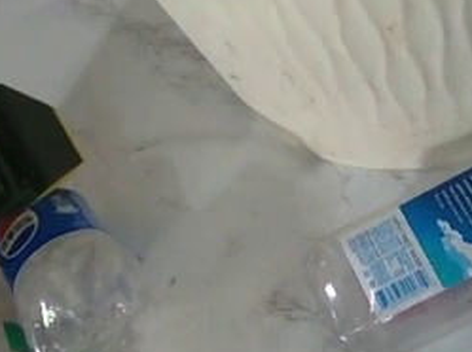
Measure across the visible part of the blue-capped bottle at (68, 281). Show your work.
Real span ≈ 6.1 cm
Opposite edges: (16, 314), (125, 248)
Apparent span = sqrt((125 - 16)^2 + (314 - 248)^2) = 127 px
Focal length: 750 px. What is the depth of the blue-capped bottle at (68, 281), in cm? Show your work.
Distance = focal length * real span / apparent span = 750 * 6.1 / 127 = 36.0 cm
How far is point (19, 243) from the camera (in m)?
0.364
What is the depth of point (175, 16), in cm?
31.2
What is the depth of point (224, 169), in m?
0.409
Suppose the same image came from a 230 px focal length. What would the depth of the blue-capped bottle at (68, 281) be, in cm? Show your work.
Distance = focal length * real span / apparent span = 230 * 6.1 / 127 = 11.0 cm
